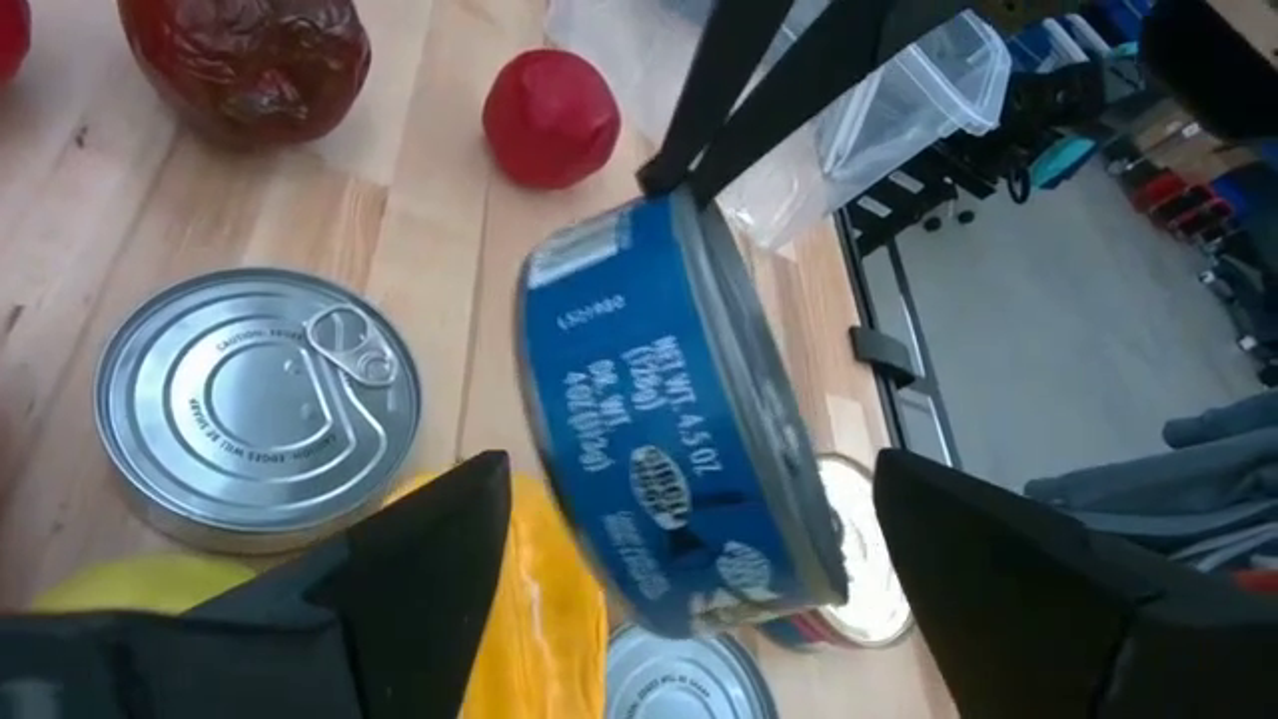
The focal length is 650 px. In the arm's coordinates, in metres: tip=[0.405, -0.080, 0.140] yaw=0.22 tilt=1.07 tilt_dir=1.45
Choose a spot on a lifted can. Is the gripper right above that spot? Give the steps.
Lifted can: at (669, 432)
Going straight down, the gripper lands at: (703, 479)
Error right in the image ≈ -0.017 m
Error up in the image ≈ -0.004 m
Image right, in the arm's axes = (cos(yaw), sin(yaw)) = (cos(0.22), sin(0.22)) = (0.976, 0.218)
Image up, in the arm's axes = (-sin(yaw), cos(yaw)) = (-0.218, 0.976)
Move = error right × image right + error up × image up = -0.017 × (0.976, 0.218) + (-0.004) × (-0.218, 0.976) = (-0.016, -0.008) m
Goal = tip + move = (0.405, -0.080) + (-0.016, -0.008) = (0.389, -0.088) m
Distance to move = √((-0.016)² + (-0.008)²) = 0.018 m
Lined up (within 0.02 m)? 0.018 < 0.02, so yes
